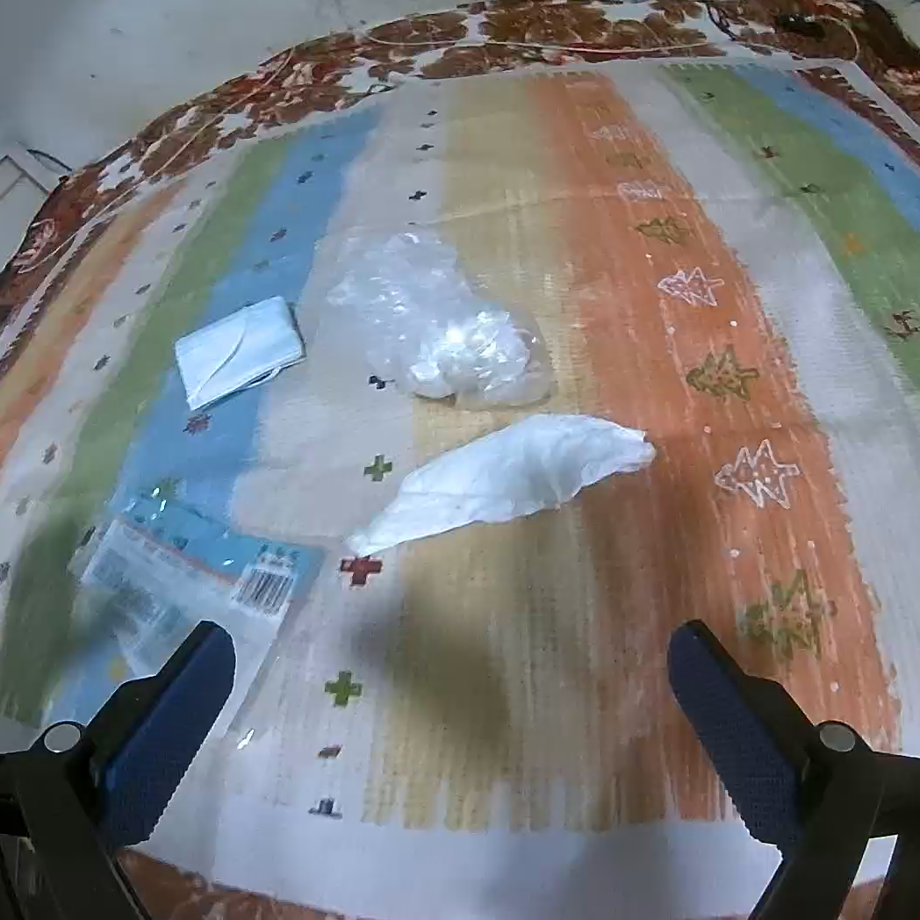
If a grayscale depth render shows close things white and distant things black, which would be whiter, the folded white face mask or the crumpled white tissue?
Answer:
the crumpled white tissue
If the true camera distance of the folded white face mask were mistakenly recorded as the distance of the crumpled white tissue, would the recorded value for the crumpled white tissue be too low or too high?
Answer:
too high
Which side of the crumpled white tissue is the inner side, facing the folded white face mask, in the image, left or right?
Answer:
left
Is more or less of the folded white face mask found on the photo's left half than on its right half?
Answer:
more
